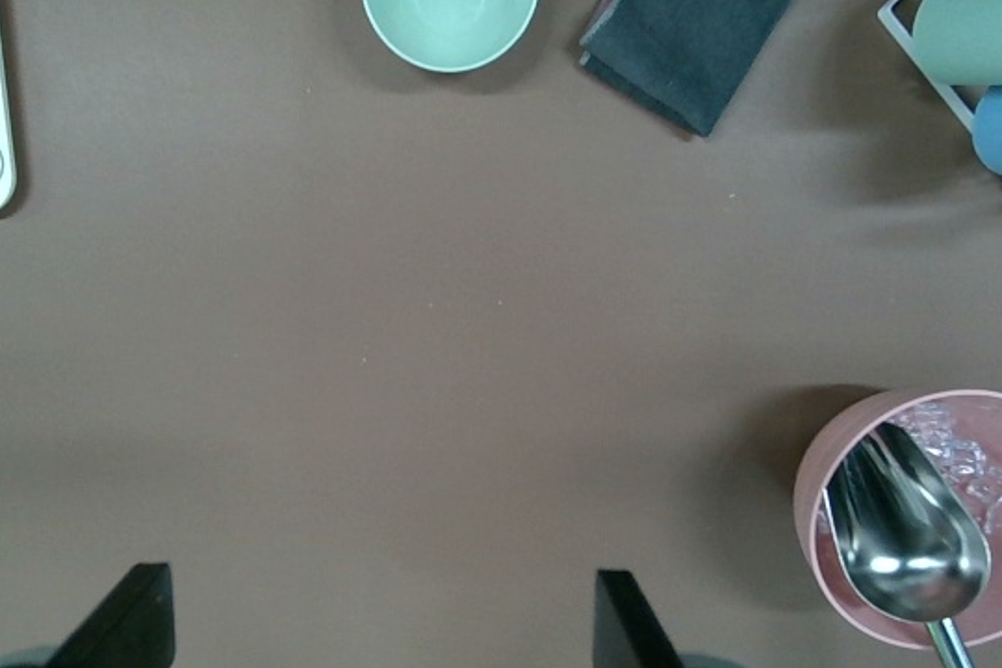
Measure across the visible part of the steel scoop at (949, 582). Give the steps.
True span ≈ 7.8 cm
Edges: (900, 619), (989, 552)
Span in the image = √((989 - 900)² + (619 - 552)²) = 111 px
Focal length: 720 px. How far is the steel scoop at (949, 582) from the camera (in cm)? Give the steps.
Distance from the camera = focal length × true span / span in the image = 720 × 7.8 / 111 = 50.6 cm
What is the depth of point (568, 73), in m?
0.540
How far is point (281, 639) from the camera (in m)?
0.630
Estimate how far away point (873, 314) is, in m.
0.569
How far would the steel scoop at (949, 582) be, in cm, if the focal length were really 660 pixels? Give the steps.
Distance from the camera = focal length × true span / span in the image = 660 × 7.8 / 111 = 46.4 cm
